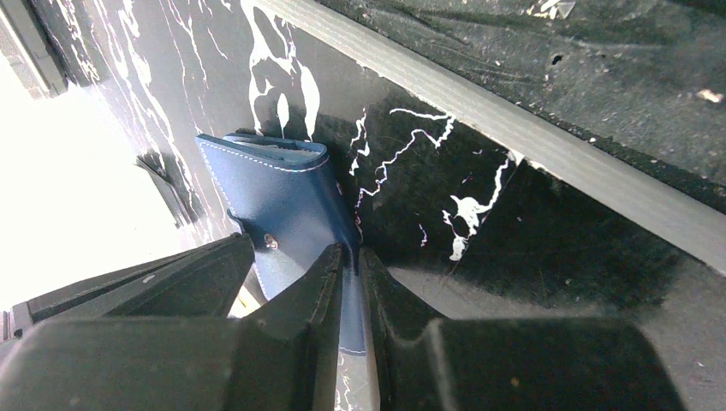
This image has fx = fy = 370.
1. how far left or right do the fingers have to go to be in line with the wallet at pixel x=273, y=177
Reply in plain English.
Maybe 1.1 inches left.
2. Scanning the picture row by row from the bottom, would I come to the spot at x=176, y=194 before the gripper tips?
No.
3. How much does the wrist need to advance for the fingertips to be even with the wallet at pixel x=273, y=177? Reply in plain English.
Around 0.5 inches forward.
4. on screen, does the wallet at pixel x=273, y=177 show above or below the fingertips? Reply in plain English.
In the frame, the wallet at pixel x=273, y=177 is above the fingertips.
